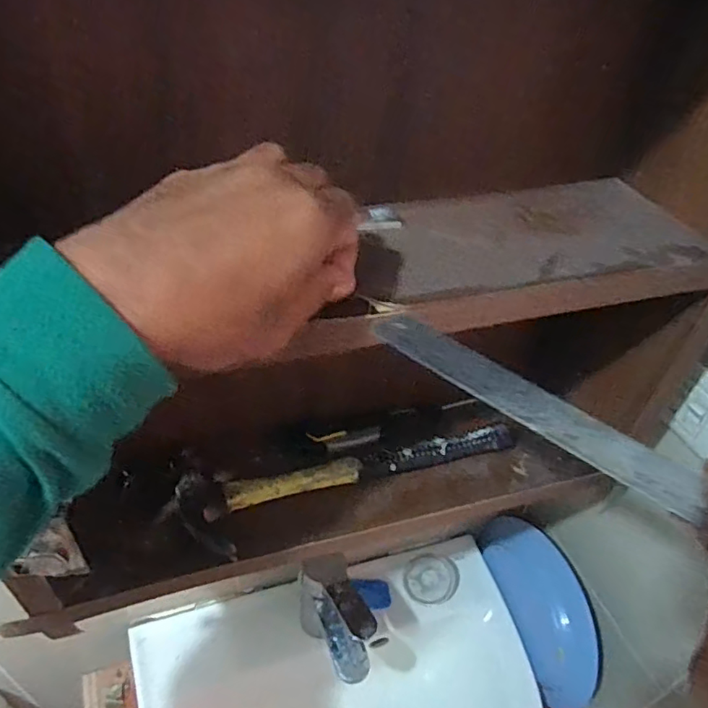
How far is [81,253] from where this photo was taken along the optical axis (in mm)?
207

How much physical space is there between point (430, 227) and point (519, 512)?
0.544 meters

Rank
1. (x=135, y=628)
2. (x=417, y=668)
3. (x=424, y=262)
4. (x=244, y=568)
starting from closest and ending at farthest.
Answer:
(x=424, y=262) < (x=244, y=568) < (x=135, y=628) < (x=417, y=668)

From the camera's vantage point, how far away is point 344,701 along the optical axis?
71.5 centimetres

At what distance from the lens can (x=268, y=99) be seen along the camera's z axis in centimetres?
38.5

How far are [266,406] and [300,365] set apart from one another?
0.152ft

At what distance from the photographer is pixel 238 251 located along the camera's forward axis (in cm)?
23.0

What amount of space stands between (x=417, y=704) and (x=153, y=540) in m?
0.480

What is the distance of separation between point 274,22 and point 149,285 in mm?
231

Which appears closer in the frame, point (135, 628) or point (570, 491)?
point (135, 628)

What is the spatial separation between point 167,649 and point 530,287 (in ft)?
1.924

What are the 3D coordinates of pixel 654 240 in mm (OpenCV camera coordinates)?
(192, -69, 391)

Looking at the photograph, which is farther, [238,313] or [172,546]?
[172,546]

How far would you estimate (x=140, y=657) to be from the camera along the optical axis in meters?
0.621

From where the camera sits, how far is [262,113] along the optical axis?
387 millimetres

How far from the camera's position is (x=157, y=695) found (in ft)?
1.976

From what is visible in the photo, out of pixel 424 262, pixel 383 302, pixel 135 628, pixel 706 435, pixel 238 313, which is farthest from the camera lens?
pixel 135 628

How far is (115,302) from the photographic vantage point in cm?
20.0

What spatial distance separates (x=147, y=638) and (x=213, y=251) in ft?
1.950

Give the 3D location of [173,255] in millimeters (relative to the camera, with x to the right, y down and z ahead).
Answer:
(-67, -35, 216)

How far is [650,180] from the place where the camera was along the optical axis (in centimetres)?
42.7

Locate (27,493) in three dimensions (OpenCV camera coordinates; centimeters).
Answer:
(-12.1, 5.2, 20.2)

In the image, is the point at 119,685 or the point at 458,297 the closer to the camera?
the point at 458,297
